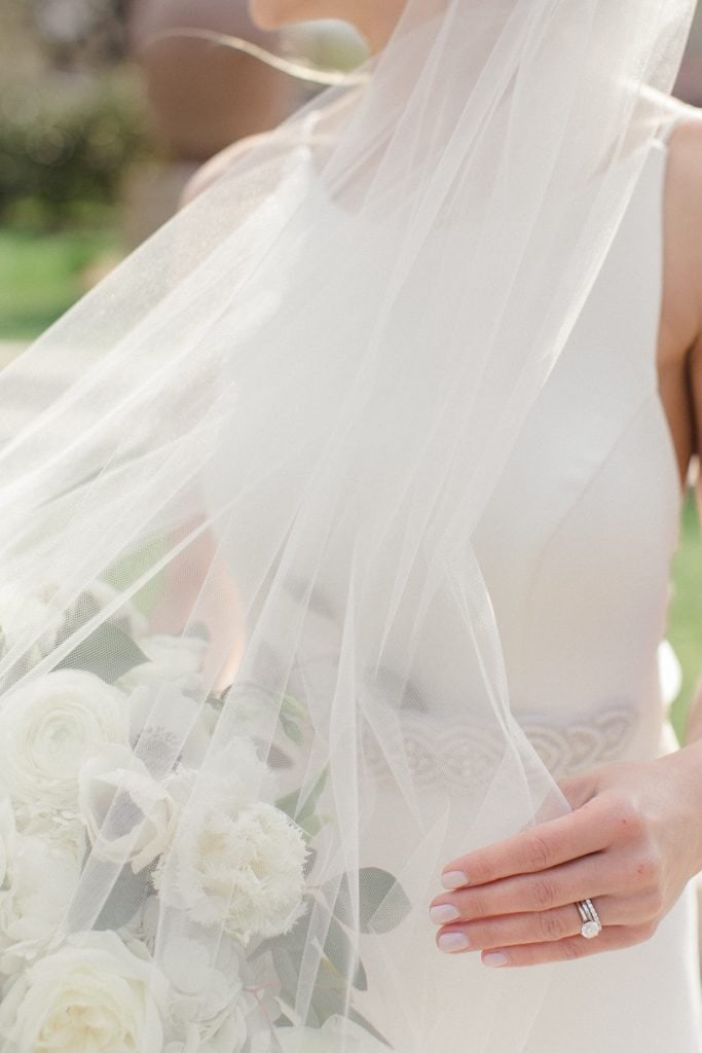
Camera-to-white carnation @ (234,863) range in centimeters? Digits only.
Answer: 86.4
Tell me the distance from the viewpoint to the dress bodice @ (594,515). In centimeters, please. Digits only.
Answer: 109.4
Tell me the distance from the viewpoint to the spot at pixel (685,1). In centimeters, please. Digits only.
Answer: 103.6
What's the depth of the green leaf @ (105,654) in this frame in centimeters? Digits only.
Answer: 94.6
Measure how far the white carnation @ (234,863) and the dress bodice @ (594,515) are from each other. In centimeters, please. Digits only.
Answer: 33.4
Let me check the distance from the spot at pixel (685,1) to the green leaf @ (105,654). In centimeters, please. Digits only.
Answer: 45.8
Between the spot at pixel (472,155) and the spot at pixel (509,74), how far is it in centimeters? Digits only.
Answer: 4.7
